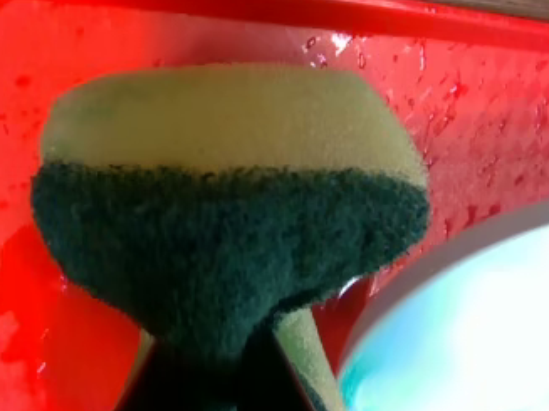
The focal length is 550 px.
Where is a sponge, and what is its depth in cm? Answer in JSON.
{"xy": [230, 180], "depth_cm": 6.9}
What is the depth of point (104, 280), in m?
0.072
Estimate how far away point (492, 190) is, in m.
0.301
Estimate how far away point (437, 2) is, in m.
0.239
